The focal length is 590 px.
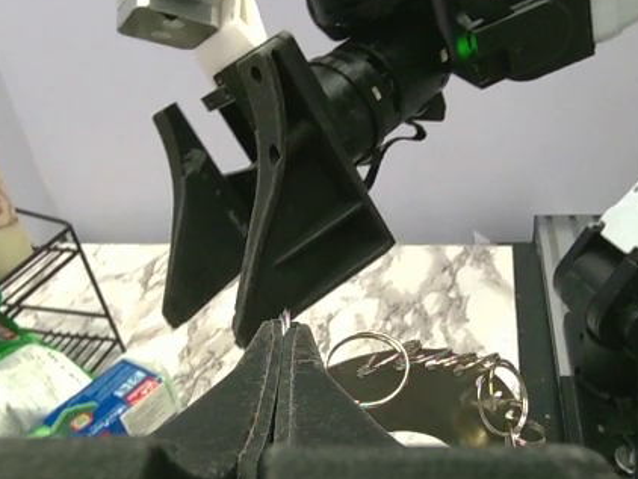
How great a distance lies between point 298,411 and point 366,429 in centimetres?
1.2

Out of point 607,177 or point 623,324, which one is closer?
point 623,324

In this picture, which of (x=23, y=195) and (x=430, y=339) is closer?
(x=430, y=339)

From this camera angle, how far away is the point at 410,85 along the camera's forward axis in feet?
1.059

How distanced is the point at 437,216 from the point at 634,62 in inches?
11.69

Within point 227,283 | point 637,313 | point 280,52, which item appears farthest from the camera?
point 637,313

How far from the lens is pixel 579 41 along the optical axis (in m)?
0.328

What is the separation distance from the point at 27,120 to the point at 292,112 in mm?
785

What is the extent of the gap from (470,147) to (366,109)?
0.494m

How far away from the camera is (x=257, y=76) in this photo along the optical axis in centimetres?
24.5

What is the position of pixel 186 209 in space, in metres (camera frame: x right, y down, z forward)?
(-0.073, -0.016, 0.327)

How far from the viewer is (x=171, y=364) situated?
64.5 cm

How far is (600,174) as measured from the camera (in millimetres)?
750

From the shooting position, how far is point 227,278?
1.116 ft

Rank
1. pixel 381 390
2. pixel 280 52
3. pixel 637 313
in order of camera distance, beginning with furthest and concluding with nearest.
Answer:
pixel 381 390 → pixel 637 313 → pixel 280 52

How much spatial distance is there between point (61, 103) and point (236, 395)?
0.882 metres

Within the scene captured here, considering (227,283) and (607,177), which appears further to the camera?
(607,177)

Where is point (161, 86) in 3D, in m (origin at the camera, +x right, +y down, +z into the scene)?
(-0.217, -0.209, 0.818)

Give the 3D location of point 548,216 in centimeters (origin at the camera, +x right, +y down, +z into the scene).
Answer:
(30.6, -3.0, 79.4)

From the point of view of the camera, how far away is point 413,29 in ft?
1.070

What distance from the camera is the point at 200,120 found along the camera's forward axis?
0.834 m

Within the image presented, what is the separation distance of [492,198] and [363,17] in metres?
0.529

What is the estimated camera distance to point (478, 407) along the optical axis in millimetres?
521
